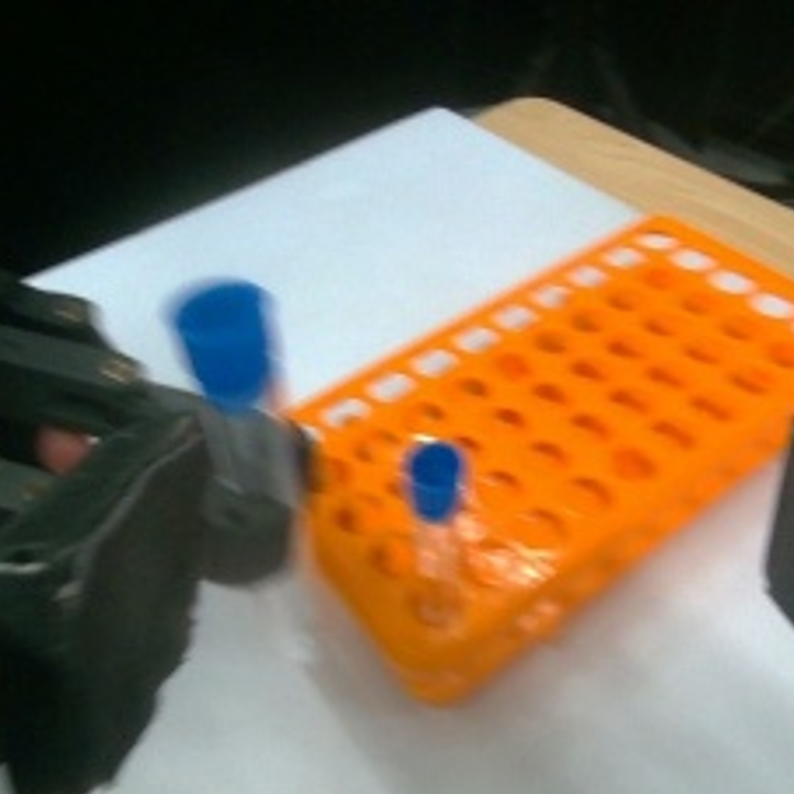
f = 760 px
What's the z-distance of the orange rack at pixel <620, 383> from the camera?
Depth: 30.4 cm.
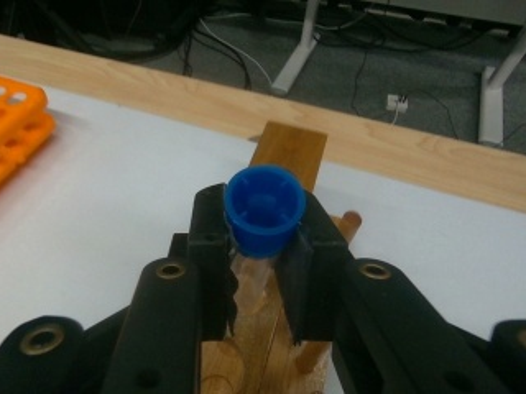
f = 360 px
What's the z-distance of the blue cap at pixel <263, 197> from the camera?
Depth: 8.7 cm.
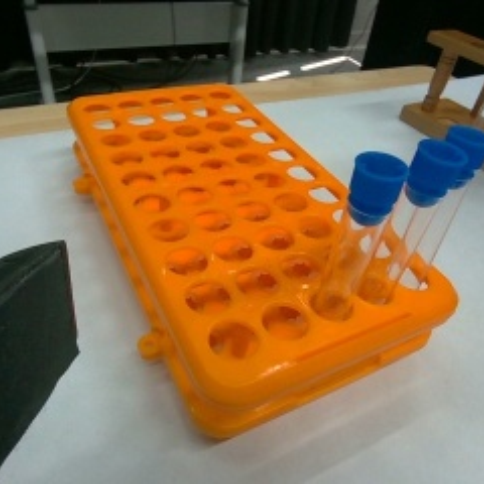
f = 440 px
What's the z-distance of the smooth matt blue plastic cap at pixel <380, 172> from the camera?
Depth: 13.7 cm.
